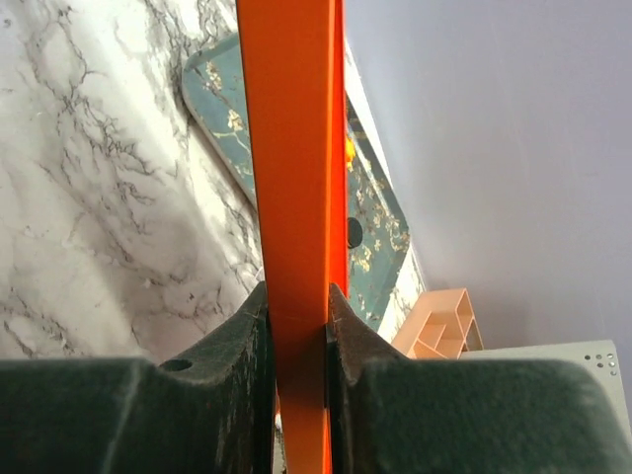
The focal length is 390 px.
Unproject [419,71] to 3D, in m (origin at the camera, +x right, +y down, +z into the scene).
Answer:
(0.173, -0.291, 0.666)

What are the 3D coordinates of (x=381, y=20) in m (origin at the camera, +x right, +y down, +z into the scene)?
(0.108, -0.381, 0.666)

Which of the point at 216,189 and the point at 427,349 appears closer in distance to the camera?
the point at 216,189

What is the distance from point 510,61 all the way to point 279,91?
64.8 centimetres

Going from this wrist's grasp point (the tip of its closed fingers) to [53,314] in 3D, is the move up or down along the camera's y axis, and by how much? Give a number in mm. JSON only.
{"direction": "down", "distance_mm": 35}

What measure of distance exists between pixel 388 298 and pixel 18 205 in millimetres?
511

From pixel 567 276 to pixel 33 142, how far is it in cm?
76.2

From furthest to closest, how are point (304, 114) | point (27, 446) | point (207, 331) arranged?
point (207, 331), point (304, 114), point (27, 446)

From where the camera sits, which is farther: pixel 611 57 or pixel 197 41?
pixel 611 57

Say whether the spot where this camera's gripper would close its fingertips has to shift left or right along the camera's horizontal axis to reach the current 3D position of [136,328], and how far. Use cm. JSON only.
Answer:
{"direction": "left", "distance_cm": 14.8}

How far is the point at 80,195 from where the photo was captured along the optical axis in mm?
304

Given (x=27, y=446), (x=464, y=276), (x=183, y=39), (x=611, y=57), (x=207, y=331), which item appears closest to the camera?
(x=27, y=446)

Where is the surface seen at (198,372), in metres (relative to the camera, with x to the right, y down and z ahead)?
(-0.020, 0.023, 0.066)

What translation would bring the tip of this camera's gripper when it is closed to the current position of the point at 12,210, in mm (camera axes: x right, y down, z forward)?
(-208, -40, 118)

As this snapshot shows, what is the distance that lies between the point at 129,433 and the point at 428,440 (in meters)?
0.026

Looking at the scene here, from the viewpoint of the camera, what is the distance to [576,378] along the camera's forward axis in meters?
0.032

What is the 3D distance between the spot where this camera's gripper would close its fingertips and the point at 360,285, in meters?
0.465

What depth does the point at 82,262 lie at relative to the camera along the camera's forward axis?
0.298 m

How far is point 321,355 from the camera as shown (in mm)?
109

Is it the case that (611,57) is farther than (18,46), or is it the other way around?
(611,57)

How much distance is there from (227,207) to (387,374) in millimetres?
406

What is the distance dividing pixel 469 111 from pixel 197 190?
0.485 meters

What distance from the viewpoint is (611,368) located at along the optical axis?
590 mm

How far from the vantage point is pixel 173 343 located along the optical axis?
348 millimetres

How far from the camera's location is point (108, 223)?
1.042ft

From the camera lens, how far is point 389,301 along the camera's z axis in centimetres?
64.0

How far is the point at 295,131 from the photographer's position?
77 millimetres
